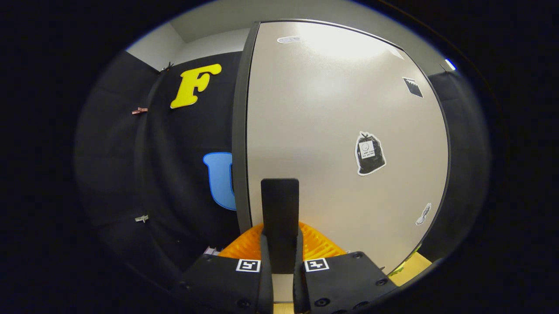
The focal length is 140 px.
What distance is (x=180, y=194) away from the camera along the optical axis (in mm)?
558

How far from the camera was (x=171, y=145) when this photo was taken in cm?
55.9

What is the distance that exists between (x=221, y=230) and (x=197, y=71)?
1.028 m

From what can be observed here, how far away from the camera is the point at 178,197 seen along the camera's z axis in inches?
21.83

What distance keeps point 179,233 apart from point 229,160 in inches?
22.50

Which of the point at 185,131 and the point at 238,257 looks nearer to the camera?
the point at 238,257

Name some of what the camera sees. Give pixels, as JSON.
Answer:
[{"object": "black upright handle", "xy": [279, 200]}, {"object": "black bag-shaped sticker", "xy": [370, 154]}, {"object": "shoe cabinet door", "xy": [332, 122]}]

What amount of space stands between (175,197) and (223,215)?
273 mm

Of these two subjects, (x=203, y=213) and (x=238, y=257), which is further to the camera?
(x=203, y=213)

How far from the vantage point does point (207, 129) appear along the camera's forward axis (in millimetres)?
595

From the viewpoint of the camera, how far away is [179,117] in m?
0.567

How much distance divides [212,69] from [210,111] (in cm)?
33.1

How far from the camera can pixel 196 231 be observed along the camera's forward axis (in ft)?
1.857

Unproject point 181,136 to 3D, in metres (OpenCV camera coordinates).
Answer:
(-0.500, -0.148, 0.571)

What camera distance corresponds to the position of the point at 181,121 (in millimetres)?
570

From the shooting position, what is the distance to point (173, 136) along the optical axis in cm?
56.3

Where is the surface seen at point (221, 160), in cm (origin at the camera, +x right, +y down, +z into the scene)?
(-26.8, -1.0, 59.1)
